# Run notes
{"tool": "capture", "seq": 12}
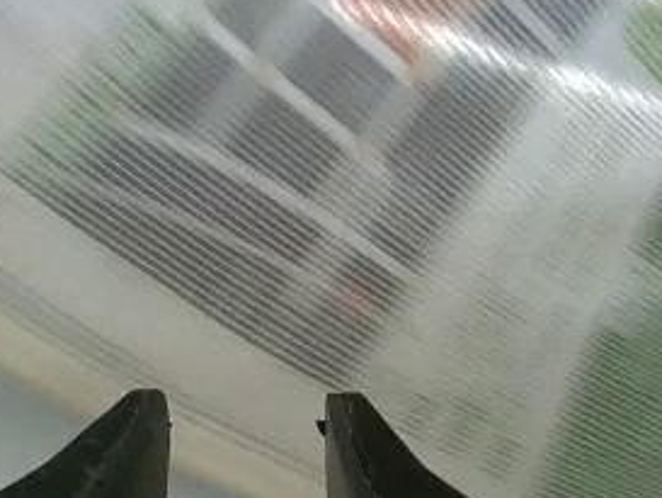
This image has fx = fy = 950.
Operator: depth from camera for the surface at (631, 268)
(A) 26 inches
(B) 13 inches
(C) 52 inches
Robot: B
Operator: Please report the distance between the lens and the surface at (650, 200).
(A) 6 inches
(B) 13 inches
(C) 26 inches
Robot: B
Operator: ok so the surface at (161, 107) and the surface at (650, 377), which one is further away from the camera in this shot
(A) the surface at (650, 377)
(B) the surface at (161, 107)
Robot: A
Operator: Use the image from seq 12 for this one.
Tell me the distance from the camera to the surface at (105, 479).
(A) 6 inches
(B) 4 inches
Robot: B
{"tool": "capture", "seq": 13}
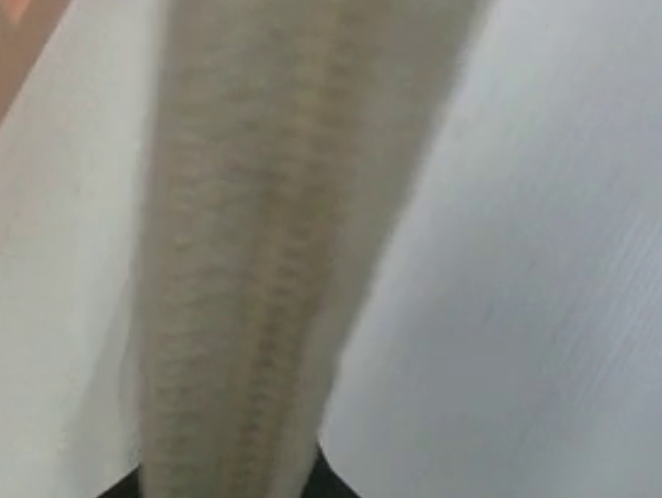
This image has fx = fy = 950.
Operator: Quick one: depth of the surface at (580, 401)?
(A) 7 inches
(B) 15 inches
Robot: B
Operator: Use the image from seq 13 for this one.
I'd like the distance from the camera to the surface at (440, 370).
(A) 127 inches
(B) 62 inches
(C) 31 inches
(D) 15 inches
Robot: D
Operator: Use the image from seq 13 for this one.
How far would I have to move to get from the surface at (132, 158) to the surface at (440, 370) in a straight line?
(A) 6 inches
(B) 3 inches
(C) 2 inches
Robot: A
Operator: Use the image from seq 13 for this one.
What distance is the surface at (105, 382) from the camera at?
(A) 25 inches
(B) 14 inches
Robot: B
